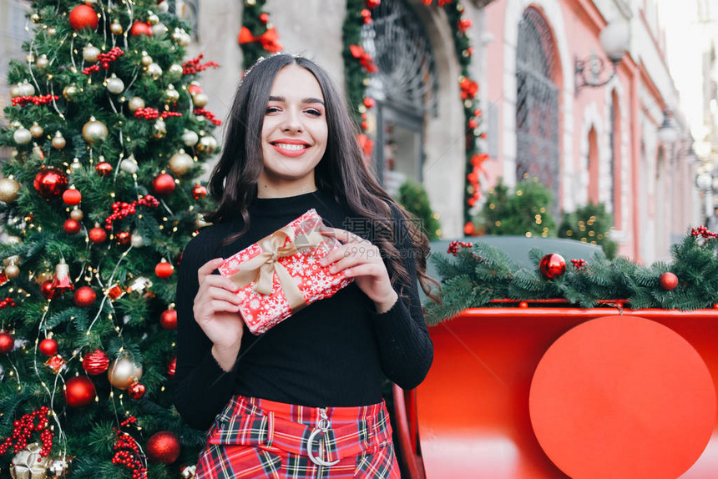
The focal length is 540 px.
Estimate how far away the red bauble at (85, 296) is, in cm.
191.7
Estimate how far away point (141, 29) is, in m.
2.141
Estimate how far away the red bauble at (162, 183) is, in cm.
206.8
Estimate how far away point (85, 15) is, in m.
2.045
